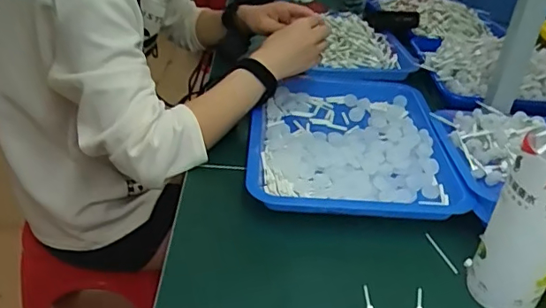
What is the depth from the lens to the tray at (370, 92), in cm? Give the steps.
Edges: (245, 186), (473, 199)
Physical size across the view ~ 31.7 cm
Apparent size = sqrt((473 - 245)**2 + (199 - 186)**2) = 228 px
Focal length ~ 520 px
Depth = focal length * physical size / apparent size = 520 * 31.7 / 228 = 72.3 cm
